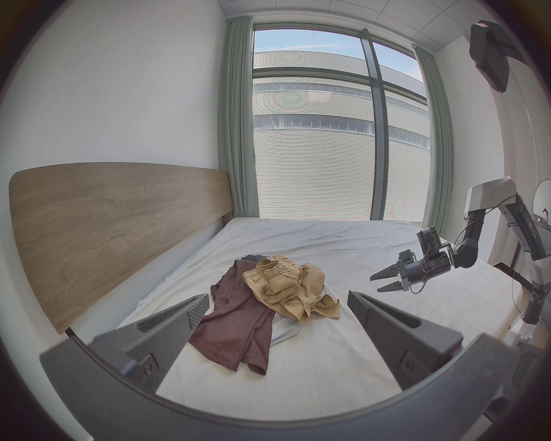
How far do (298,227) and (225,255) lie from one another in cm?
66.6

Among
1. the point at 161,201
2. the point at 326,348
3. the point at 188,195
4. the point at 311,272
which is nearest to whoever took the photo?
the point at 326,348

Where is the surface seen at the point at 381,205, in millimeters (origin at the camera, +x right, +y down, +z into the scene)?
(1169, -175, 1430)

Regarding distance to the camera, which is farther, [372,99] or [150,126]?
[372,99]

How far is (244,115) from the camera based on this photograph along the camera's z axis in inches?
47.03

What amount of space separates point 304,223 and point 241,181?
2.383ft

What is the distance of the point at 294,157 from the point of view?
57.39 inches

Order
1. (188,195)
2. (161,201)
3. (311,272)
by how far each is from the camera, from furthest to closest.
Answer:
(188,195) → (161,201) → (311,272)

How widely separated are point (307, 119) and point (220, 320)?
1.737m

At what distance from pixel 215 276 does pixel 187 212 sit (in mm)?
410

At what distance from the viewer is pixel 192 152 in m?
0.884

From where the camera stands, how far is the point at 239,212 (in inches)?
58.98

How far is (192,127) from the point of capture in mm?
848

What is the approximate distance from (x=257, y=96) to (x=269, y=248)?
1570 mm

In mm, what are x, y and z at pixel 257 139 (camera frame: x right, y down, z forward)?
(-189, -848, 1425)

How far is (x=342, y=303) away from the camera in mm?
444

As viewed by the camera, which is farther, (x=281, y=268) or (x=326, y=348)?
(x=281, y=268)

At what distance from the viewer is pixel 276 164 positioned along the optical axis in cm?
147.9

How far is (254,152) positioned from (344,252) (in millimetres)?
1172

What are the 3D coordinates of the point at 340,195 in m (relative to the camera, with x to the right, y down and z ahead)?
(0.718, -0.279, 1.546)

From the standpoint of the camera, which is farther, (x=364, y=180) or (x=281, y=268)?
(x=364, y=180)

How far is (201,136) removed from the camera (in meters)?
0.984

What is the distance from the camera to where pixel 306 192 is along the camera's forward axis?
1.543 meters
